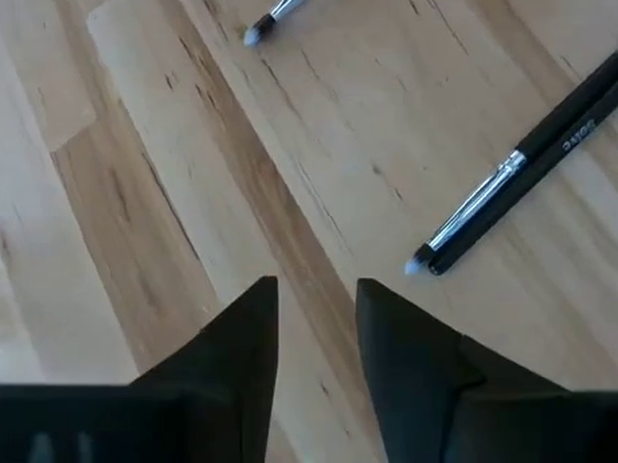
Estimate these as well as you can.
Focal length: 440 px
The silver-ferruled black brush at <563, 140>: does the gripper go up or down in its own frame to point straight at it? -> The gripper should go up.
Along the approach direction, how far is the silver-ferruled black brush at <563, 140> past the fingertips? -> I'd say 3.9 centimeters.
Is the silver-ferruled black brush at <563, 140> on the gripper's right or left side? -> Right for the silver-ferruled black brush at <563, 140>.
